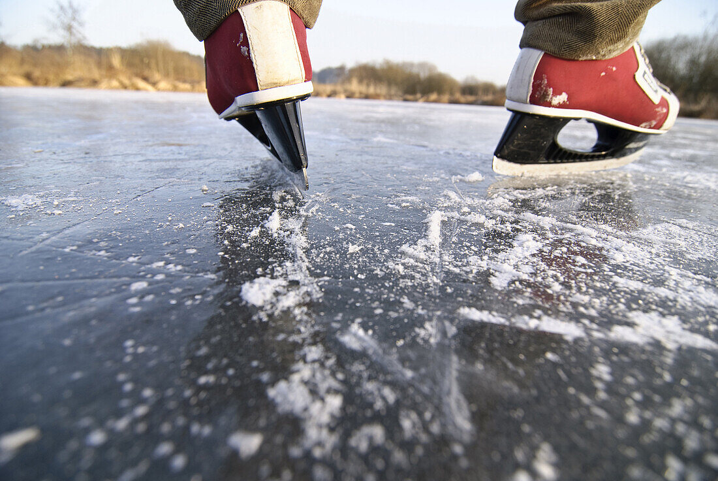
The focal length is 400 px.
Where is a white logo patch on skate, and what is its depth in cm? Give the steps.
Location: (647, 80)
Edge pixels: (636, 51), (657, 102)
Size in pixels = √((657 − 636)² + (102 − 51)²) = 55 px
True size ≈ 7.6 cm
Distance = focal length × true size ÷ size in pixels = 400 × 7.6 ÷ 55 = 55.3 cm
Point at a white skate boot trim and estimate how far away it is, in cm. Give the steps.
Location: (581, 116)
Edge pixels: (504, 104), (666, 130)
Size in pixels = √((666 − 504)² + (130 − 104)²) = 164 px
True size ≈ 21.6 cm
Distance = focal length × true size ÷ size in pixels = 400 × 21.6 ÷ 164 = 52.7 cm
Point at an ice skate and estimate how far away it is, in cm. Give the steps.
Location: (587, 99)
Edge pixels: (504, 131), (674, 95)
Size in pixels = √((674 − 504)² + (131 − 95)²) = 174 px
True size ≈ 23.6 cm
Distance = focal length × true size ÷ size in pixels = 400 × 23.6 ÷ 174 = 54.3 cm
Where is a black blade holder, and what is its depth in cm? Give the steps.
Location: (547, 146)
Edge pixels: (500, 140), (645, 144)
Size in pixels = √((645 − 500)² + (144 − 140)²) = 145 px
True size ≈ 21.0 cm
Distance = focal length × true size ÷ size in pixels = 400 × 21.0 ÷ 145 = 57.9 cm
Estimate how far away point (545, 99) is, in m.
0.517
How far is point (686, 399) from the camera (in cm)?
22.7
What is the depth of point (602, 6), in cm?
48.2
